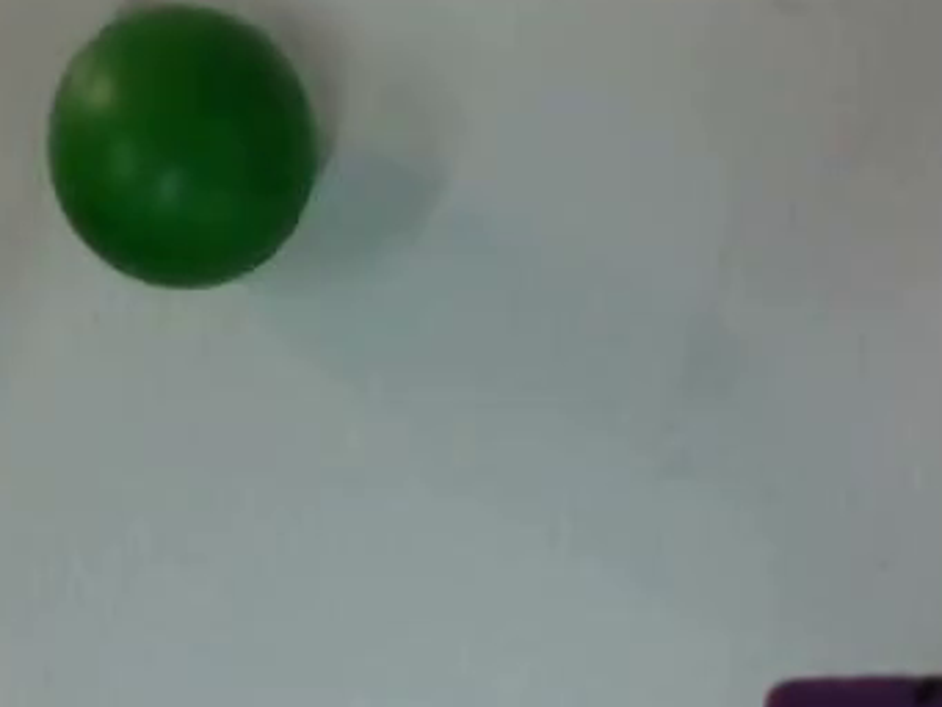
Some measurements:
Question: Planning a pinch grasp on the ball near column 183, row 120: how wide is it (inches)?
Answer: Approximately 1.7in.

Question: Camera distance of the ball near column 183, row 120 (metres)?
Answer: Approximately 0.261m.

